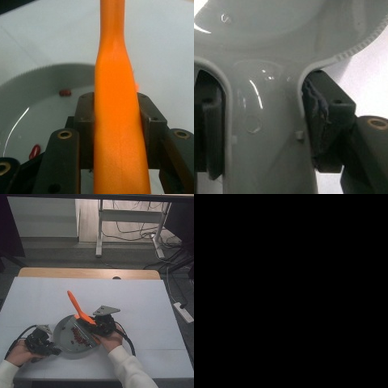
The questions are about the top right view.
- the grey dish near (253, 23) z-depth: 12.0 cm
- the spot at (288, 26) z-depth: 12.8 cm
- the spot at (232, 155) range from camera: 6.8 cm
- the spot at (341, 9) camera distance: 13.2 cm
